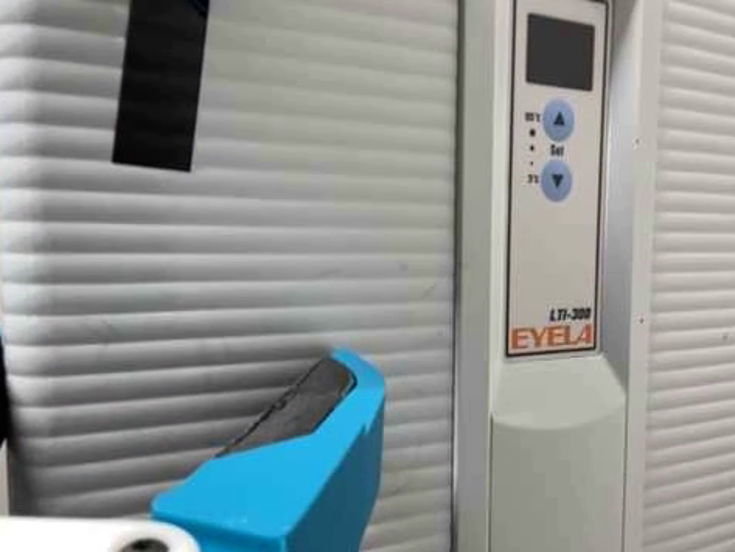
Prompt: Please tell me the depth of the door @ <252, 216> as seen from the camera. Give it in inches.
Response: ~5.9 inches

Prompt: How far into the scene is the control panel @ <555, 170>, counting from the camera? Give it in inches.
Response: ~7.4 inches

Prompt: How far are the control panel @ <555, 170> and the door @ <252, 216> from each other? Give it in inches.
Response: ~3.4 inches

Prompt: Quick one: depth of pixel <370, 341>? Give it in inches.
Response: ~6.5 inches

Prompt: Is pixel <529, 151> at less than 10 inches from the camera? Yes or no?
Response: yes

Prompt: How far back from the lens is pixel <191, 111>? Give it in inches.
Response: ~5.6 inches

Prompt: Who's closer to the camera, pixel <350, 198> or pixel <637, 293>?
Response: pixel <350, 198>

